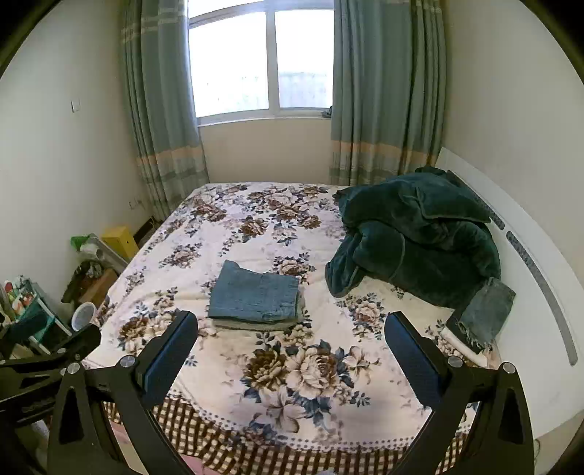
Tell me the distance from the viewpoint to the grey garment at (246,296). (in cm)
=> The grey garment at (246,296) sits about 76.4 centimeters away.
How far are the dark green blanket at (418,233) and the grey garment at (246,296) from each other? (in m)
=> I'd say 0.714 meters.
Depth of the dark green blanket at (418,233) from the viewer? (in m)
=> Looks like 0.809 meters.
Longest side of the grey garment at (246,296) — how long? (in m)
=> 0.304 meters end to end.
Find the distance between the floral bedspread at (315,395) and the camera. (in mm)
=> The depth is 570 millimeters.
